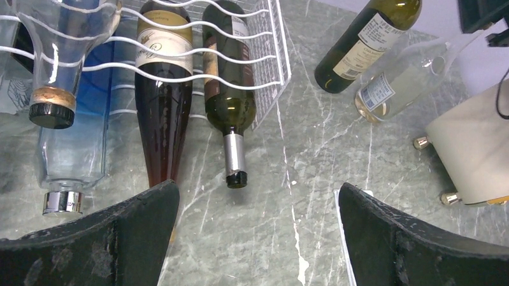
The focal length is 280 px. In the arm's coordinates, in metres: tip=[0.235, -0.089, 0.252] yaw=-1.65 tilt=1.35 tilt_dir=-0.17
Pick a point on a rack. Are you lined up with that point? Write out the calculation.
Rack: at (265, 41)
Spot straight below the gripper: (192, 242)
Gap right in the picture ≈ 0.049 m
Gap up in the picture ≈ 0.260 m
Picture right, in the arm's axes = (cos(yaw), sin(yaw)) = (cos(-1.65), sin(-1.65)) = (-0.079, -0.997)
Picture up, in the arm's axes = (-sin(yaw), cos(yaw)) = (0.997, -0.079)
Move = gap right × picture right + gap up × picture up = 0.049 × (-0.079, -0.997) + 0.260 × (0.997, -0.079) = (0.255, -0.069) m
New position = tip + move = (0.235, -0.089) + (0.255, -0.069) = (0.490, -0.158) m
Length of the move = √(0.255² + (-0.069)²) = 0.264 m
Lined up (within 0.02 m)? 0.264 ≥ 0.02, so no
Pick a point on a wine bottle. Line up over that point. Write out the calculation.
Wine bottle: at (411, 76)
Spot straight below the gripper: (192, 242)
Gap right in the picture ≈ 0.301 m
Gap up in the picture ≈ 0.265 m
Picture right, in the arm's axes = (cos(yaw), sin(yaw)) = (cos(-1.65), sin(-1.65)) = (-0.079, -0.997)
Picture up, in the arm's axes = (-sin(yaw), cos(yaw)) = (0.997, -0.079)
Move = gap right × picture right + gap up × picture up = 0.301 × (-0.079, -0.997) + 0.265 × (0.997, -0.079) = (0.240, -0.321) m
New position = tip + move = (0.235, -0.089) + (0.240, -0.321) = (0.475, -0.410) m
Length of the move = √(0.240² + (-0.321)²) = 0.401 m
Already lined up (within 0.02 m)? 0.401 ≥ 0.02, so no
